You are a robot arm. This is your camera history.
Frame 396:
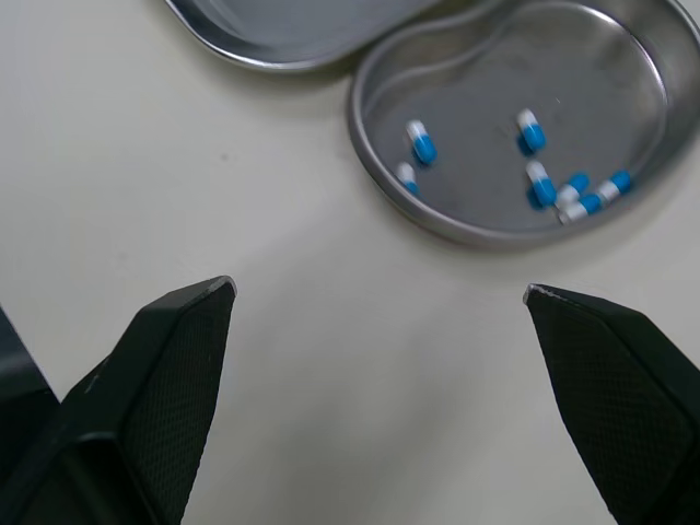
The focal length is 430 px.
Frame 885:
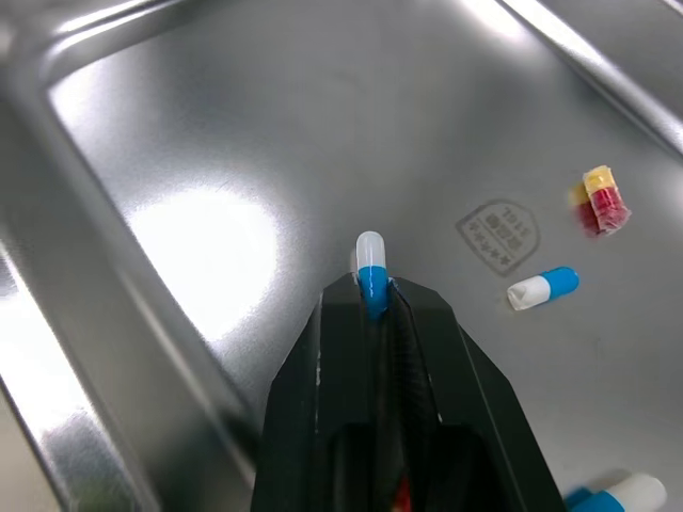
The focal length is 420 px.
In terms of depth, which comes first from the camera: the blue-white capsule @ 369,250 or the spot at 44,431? That would be the spot at 44,431.
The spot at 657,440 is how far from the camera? 10 centimetres or so.
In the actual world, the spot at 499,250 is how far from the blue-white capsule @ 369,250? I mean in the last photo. Roughly 4 centimetres in a straight line.
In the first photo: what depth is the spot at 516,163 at Close to 19 centimetres.
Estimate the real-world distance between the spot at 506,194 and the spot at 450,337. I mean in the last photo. Roughly 7 centimetres.
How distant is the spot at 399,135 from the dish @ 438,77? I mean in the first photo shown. Approximately 4 centimetres.
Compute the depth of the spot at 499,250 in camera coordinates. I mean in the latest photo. 12 centimetres, roughly.
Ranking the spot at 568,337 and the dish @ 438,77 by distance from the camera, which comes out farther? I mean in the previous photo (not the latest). The dish @ 438,77, it's more distant.
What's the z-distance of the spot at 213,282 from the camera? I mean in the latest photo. That's 10 centimetres.
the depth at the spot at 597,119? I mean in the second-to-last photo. Roughly 21 centimetres from the viewpoint.
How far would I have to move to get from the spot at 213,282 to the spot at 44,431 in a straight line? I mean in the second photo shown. 4 centimetres or so.
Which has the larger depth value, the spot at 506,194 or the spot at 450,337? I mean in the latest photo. The spot at 506,194 lies farther out.
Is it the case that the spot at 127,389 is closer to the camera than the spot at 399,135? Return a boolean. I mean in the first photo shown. true
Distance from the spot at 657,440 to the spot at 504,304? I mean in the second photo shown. Close to 5 centimetres.
